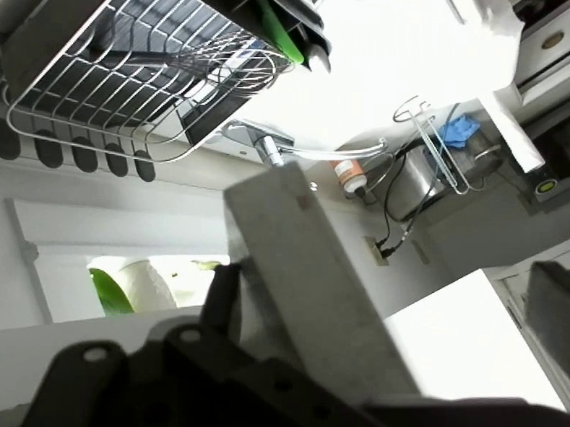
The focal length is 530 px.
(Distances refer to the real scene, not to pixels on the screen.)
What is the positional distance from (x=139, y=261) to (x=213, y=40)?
35.2cm

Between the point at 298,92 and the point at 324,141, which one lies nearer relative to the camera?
the point at 298,92

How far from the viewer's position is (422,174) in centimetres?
165.8

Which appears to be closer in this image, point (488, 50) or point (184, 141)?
point (184, 141)

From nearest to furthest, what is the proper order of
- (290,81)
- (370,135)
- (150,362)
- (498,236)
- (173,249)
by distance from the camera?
(150,362), (173,249), (290,81), (370,135), (498,236)

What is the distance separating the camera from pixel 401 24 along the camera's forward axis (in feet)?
3.35

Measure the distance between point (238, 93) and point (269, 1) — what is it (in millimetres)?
204

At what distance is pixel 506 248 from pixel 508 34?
1212 mm

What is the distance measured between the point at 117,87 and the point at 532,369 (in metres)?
1.15

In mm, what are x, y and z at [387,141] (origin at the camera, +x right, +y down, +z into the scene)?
(295, -207, 1525)

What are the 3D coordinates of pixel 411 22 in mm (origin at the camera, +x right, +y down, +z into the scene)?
(245, -371, 1032)

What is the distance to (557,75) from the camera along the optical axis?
1.77 m

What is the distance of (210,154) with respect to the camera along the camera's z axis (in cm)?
113.2

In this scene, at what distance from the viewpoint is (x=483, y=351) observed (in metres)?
1.38

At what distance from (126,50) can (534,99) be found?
60.81 inches

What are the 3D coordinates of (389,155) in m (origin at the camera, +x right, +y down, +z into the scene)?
(0.319, -0.177, 1.616)

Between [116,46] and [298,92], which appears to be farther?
[298,92]

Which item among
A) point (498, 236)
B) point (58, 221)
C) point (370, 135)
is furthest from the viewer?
point (498, 236)

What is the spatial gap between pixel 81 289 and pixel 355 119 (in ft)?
2.67

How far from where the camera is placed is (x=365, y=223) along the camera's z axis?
5.937 feet

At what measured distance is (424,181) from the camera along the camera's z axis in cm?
166.6

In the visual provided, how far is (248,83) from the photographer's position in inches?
32.06

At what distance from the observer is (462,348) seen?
1413 mm
